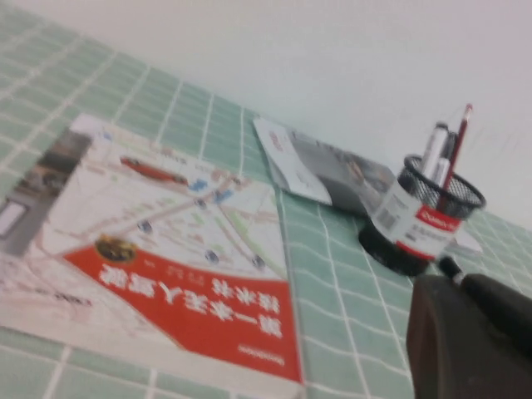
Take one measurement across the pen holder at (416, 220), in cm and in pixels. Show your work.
Real size ≈ 9.7 cm
Opposite edges: (391, 269), (441, 188)
Size in the image = √((441 − 391)² + (269 − 188)²) = 95 px
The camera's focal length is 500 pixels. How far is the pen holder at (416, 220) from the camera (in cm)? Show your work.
Depth = focal length × real size ÷ size in the image = 500 × 9.7 ÷ 95 = 51.1 cm
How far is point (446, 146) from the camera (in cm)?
54.4
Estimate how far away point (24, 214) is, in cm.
34.6
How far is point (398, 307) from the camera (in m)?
0.466
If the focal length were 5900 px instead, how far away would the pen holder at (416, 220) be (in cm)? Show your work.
Depth = focal length × real size ÷ size in the image = 5900 × 9.7 ÷ 95 = 602.4 cm
